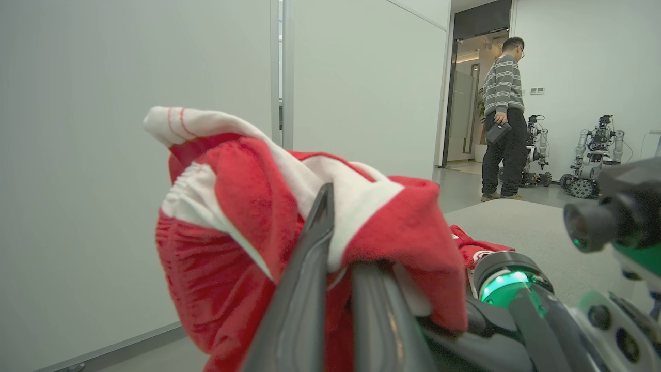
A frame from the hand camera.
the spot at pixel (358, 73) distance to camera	1035 mm
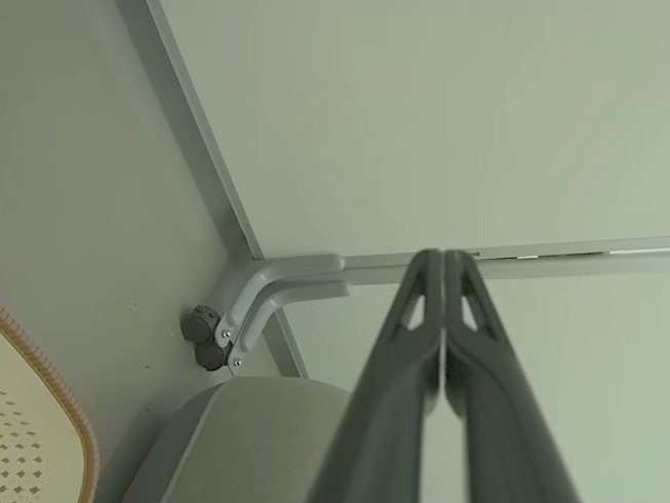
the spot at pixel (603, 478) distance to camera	1298 mm
